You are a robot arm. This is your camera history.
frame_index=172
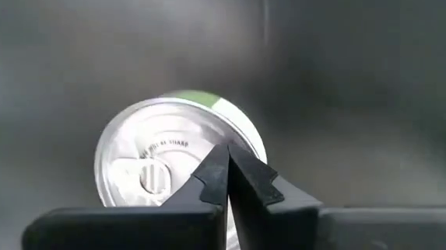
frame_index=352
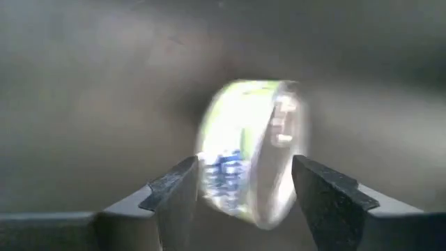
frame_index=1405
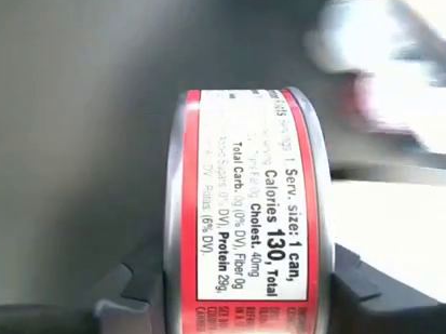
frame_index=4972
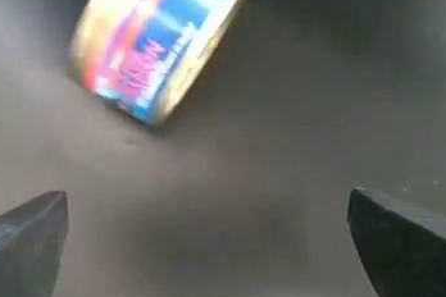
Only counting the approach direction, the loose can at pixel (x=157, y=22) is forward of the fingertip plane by 3.2 in.
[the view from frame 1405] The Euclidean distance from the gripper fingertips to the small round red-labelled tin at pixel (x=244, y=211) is 1.7 in.
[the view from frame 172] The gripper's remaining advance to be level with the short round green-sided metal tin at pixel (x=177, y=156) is 0.3 in.
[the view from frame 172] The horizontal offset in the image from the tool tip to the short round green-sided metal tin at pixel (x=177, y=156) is 0.9 in left.
